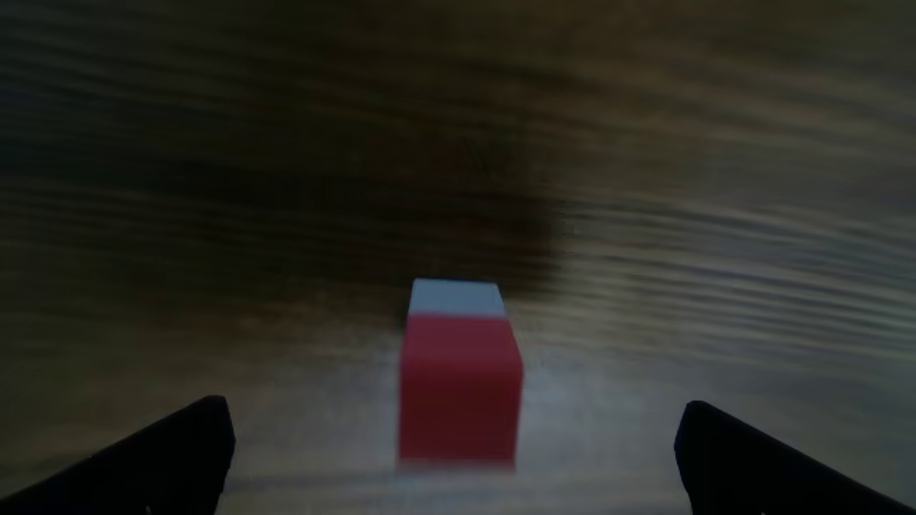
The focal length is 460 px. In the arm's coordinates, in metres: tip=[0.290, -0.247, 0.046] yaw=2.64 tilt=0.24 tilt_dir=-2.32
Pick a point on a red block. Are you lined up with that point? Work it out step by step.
Red block: at (463, 371)
Going straight down, the gripper lands at: (443, 330)
Gap right in the picture ≈ 0.002 m
Gap up in the picture ≈ 0.015 m, ignoring height (the point only appears below the landing spot because of the viewpoint)
Picture right, in the arm's axes = (cos(yaw), sin(yaw)) = (cos(2.64), sin(2.64)) = (-0.877, 0.481)
Picture up, in the arm's axes = (-sin(yaw), cos(yaw)) = (-0.481, -0.877)
Move = gap right × picture right + gap up × picture up = 0.002 × (-0.877, 0.481) + 0.015 × (-0.481, -0.877) = (-0.009, -0.012) m
New position = tip + move = (0.290, -0.247) + (-0.009, -0.012) = (0.281, -0.259) m
Distance to move = √((-0.009)² + (-0.012)²) = 0.015 m
Lined up (within 0.02 m)? 0.015 < 0.02, so yes
